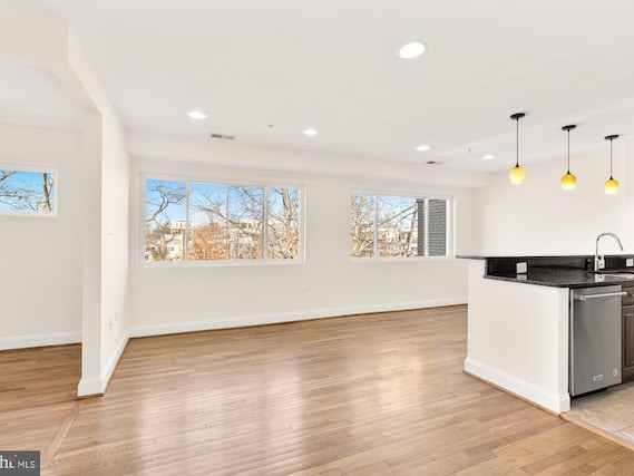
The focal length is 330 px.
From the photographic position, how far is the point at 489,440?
2.21 meters

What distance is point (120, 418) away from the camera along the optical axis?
8.17ft

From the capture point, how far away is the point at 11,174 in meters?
4.01

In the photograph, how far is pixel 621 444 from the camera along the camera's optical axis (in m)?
2.15

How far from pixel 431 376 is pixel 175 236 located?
3.83 m

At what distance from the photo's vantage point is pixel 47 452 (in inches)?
82.7

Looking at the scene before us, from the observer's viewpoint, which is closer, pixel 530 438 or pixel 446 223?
pixel 530 438

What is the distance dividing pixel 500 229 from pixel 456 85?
4.50 metres

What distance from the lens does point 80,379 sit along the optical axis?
122 inches

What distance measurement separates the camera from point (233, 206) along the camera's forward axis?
5.21 meters

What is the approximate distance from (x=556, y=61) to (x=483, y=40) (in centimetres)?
73

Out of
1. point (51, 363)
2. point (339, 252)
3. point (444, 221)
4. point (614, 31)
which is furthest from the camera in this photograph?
point (444, 221)

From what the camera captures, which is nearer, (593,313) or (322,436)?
(322,436)

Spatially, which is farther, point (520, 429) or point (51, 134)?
point (51, 134)

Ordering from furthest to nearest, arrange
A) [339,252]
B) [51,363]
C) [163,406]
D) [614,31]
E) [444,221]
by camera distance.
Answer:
[444,221], [339,252], [51,363], [163,406], [614,31]

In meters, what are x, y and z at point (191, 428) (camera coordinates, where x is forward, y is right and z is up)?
(2.35, -0.89, -1.34)

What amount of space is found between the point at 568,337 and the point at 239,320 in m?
4.06

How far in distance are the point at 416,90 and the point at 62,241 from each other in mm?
4487

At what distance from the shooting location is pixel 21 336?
403 cm

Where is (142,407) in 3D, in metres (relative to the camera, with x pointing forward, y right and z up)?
(2.66, -1.39, -1.35)

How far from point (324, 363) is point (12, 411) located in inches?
104

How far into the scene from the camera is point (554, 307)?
2.61 m

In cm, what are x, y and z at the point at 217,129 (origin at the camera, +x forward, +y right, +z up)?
(417, -124, 135)
